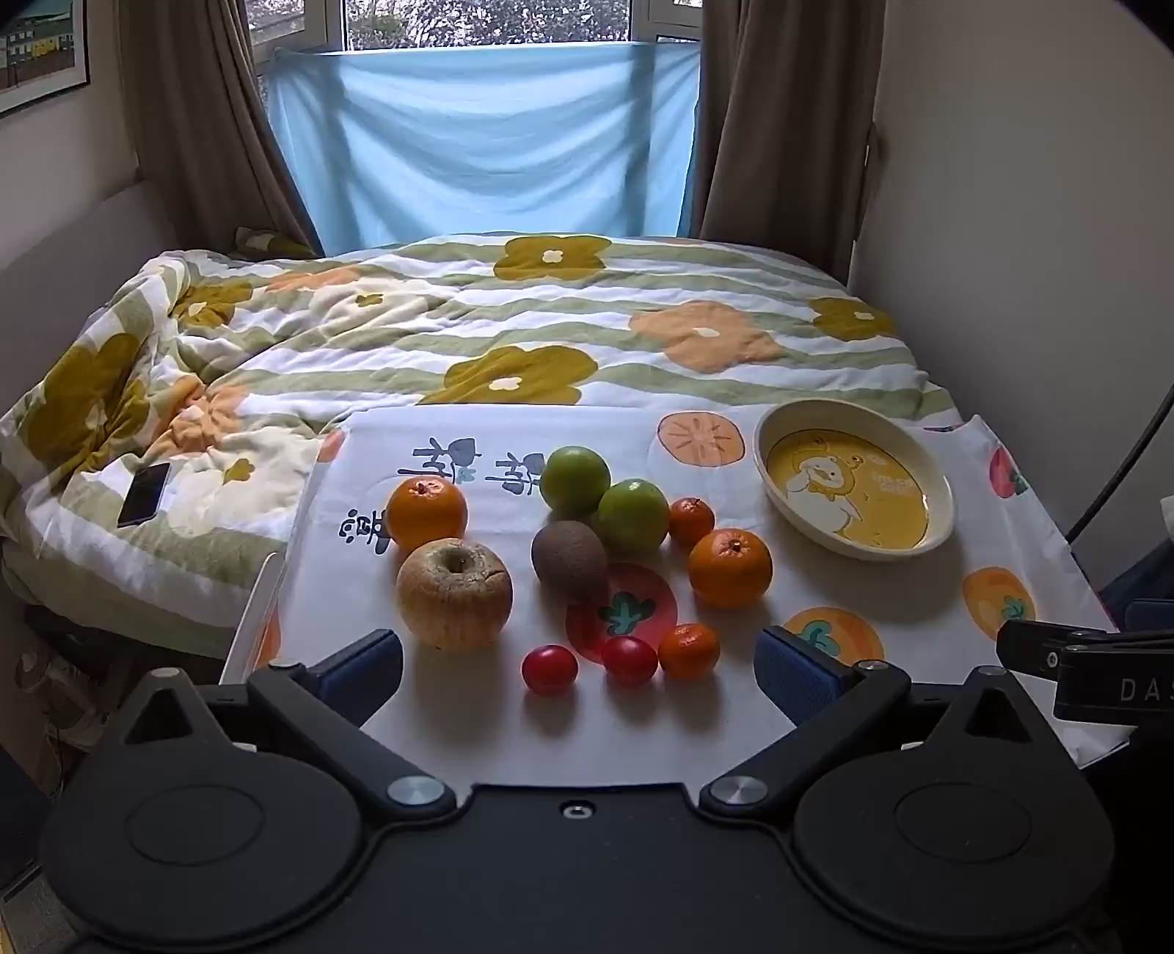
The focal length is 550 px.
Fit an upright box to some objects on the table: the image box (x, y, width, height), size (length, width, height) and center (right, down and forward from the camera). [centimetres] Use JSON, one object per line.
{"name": "apple", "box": [396, 538, 117, 112], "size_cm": [6.4, 6.3, 6.2], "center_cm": [-7.9, 8.2, 32.6]}
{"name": "red cherry tomato", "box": [521, 644, 58, 52], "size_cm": [3.0, 2.6, 2.4], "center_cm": [-2.2, 12.0, 31.6]}
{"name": "orange fruit", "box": [657, 623, 63, 57], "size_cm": [3.8, 2.8, 2.8], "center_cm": [6.2, 11.2, 32.5]}
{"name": "red cherry tomato", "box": [601, 636, 58, 50], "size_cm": [3.4, 2.6, 2.2], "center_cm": [2.6, 11.6, 32.3]}
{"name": "orange fruit", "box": [688, 529, 85, 80], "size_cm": [5.3, 4.6, 4.3], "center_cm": [9.6, 6.7, 36.4]}
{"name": "brown kiwi", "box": [531, 520, 77, 82], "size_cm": [4.9, 4.7, 3.3], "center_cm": [-1.3, 6.2, 37.0]}
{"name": "green lime", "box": [595, 479, 75, 74], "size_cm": [4.9, 3.8, 4.7], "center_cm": [3.2, 3.3, 39.3]}

